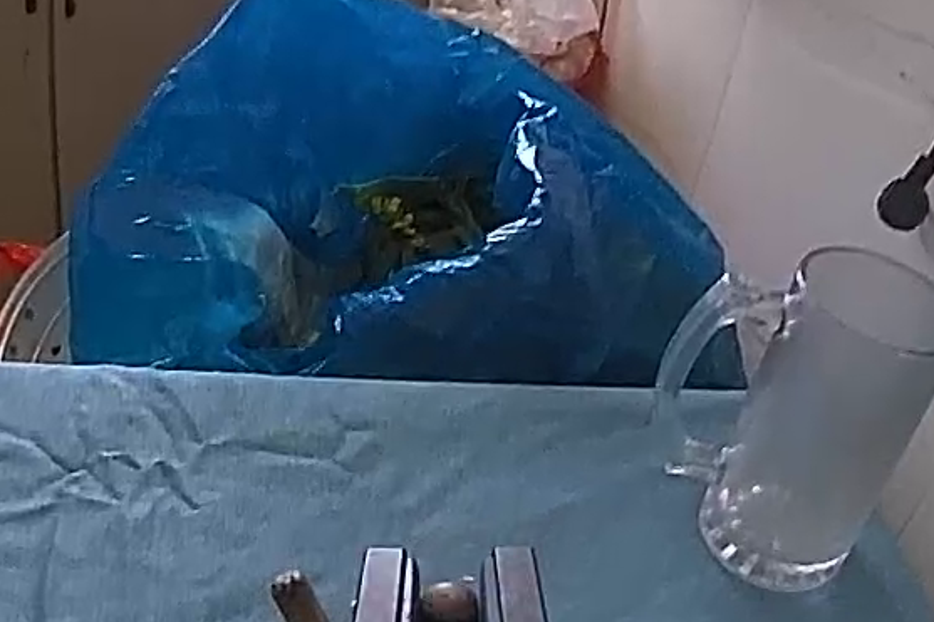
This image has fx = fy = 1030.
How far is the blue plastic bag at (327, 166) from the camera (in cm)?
74.4
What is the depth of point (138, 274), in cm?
67.1
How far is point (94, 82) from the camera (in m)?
1.347
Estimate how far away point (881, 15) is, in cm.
69.1
